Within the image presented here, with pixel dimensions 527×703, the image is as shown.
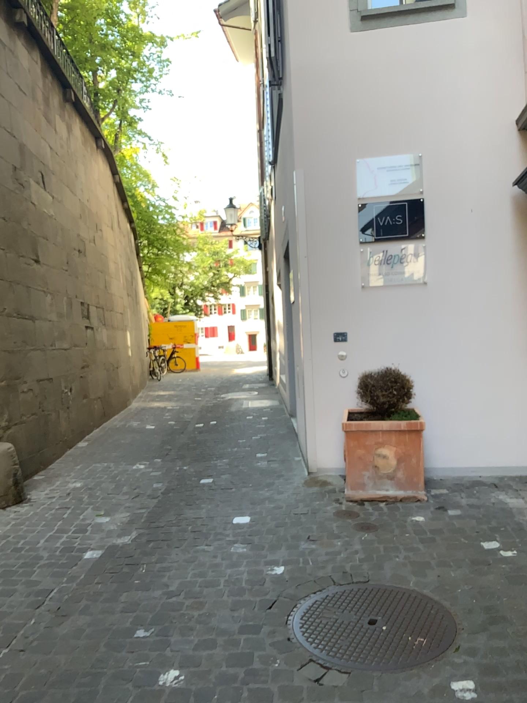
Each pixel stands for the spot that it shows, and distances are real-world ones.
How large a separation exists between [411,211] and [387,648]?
10.7 ft

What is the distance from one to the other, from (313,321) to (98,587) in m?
2.56

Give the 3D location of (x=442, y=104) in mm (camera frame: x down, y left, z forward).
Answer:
(-1892, -1369, 4562)

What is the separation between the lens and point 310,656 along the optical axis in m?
2.30

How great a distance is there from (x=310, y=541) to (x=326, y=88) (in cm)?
345

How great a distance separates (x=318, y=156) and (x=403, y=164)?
26.4 inches

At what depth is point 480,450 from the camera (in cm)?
457

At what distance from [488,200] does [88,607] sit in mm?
3869

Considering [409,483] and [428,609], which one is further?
[409,483]

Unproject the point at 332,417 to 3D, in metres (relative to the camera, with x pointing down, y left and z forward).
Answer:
(0.54, -0.54, 4.71)

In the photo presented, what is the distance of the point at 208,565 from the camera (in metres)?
3.20

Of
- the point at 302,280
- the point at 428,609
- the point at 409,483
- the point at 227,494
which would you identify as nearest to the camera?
the point at 428,609

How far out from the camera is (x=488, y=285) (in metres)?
4.52

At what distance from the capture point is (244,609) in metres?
2.69

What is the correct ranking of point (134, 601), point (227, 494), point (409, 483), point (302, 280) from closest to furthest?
point (134, 601), point (409, 483), point (227, 494), point (302, 280)

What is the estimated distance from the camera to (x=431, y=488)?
428 centimetres

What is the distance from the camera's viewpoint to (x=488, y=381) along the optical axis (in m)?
4.54

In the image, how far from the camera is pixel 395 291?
15.2 feet

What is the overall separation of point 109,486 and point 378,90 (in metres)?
3.80

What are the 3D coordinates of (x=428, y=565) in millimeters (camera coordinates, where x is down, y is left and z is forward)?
(1110, -840, 3033)

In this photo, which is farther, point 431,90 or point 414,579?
point 431,90

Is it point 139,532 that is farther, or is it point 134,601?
point 139,532

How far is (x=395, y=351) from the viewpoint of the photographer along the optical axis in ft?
15.3
